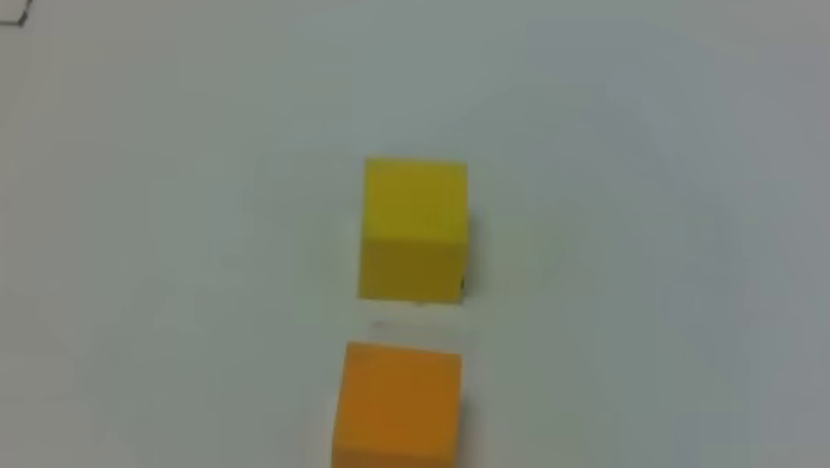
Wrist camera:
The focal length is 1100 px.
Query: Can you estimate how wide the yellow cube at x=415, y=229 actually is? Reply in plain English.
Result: Around 4.0 centimeters, I'd say.
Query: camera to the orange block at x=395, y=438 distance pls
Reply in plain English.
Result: It's about 36.0 centimeters away.
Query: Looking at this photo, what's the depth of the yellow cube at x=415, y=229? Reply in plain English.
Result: Estimated at 41.4 centimeters.
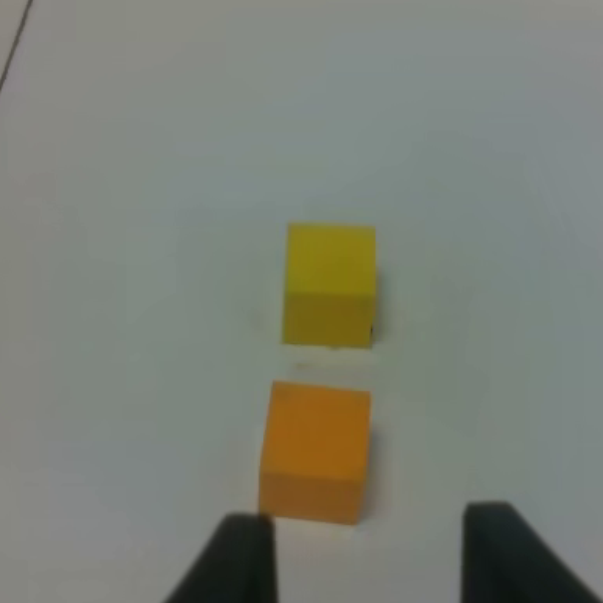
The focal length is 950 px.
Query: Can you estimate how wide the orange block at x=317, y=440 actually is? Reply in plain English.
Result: Around 3.9 centimeters, I'd say.
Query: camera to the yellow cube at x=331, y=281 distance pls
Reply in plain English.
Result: It's about 41.5 centimeters away.
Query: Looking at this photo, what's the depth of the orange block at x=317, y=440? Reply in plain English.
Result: Estimated at 36.6 centimeters.
